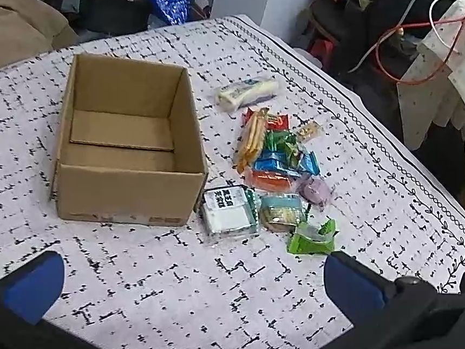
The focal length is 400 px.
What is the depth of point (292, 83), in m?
0.725
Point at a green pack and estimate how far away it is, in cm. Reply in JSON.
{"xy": [310, 237], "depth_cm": 46.7}
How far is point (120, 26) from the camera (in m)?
1.555
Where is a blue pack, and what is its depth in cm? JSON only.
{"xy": [281, 166], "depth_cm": 54.9}
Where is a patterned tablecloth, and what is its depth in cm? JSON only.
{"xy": [145, 285], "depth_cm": 41.9}
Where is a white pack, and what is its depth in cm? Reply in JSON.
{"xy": [227, 212], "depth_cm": 48.6}
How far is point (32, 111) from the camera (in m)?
0.557
